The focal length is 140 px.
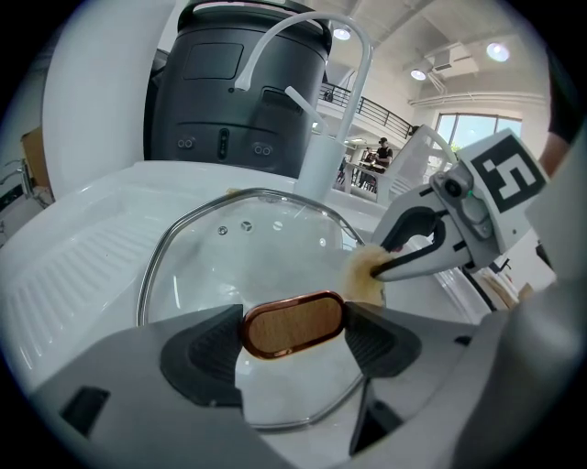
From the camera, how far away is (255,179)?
25.7cm

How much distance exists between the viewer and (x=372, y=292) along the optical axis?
13.3 centimetres

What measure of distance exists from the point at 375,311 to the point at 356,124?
5.895 meters

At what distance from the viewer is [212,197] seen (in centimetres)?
21.8

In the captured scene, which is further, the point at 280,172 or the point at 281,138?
the point at 280,172

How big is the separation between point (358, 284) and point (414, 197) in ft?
0.372

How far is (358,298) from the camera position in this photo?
0.123m

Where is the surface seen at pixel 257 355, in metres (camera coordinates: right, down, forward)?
(-0.021, 0.069, 0.061)

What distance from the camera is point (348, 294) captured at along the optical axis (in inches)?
4.65

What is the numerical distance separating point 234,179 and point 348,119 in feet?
0.727

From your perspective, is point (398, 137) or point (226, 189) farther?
point (398, 137)

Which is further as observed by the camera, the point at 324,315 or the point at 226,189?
the point at 226,189

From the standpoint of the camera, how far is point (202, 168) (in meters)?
0.239

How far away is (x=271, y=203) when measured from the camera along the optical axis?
0.663 ft

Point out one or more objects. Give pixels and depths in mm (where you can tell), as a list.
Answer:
- sponge (362, 268): 124 mm
- glass (239, 252)
- dark grey machine (234, 87)

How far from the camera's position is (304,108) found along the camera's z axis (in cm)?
14.7

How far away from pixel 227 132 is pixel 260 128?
96 mm

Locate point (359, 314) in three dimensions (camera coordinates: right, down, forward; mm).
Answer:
(36, 44, 64)
